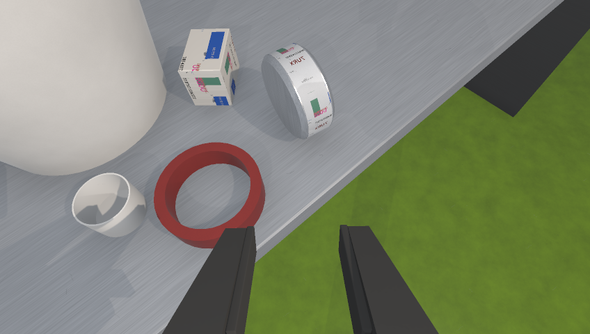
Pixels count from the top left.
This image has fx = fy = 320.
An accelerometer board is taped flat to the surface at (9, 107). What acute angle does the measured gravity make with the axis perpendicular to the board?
about 81°

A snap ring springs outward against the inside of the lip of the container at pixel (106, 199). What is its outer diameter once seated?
about 2 in

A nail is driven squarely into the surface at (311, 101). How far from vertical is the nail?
about 55°

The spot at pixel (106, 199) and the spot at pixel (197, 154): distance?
about 4 in

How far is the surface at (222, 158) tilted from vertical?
about 0°

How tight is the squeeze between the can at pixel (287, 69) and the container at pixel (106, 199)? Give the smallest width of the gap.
about 6 in

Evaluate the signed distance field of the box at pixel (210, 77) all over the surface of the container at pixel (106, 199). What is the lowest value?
about 4 in

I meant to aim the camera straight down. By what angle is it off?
about 29°

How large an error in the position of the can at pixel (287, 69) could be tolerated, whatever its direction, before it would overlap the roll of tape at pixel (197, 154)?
about 2 in

